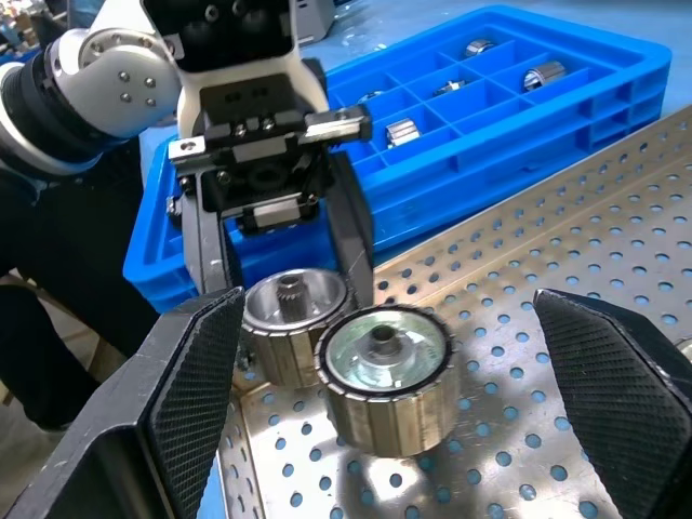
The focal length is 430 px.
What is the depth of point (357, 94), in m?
0.423
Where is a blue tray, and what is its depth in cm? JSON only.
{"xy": [495, 137], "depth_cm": 24.8}
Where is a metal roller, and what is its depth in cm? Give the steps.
Position in the image: (385, 367)
Edges: (371, 309), (413, 454)
Apparent span = sqrt((413 - 371)^2 + (454 - 309)^2) = 151 px
Real span ≈ 4.5 cm
Depth = focal length * real span / apparent span = 430 * 4.5 / 151 = 12.8 cm
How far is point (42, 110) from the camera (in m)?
0.223
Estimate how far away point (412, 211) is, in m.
0.265
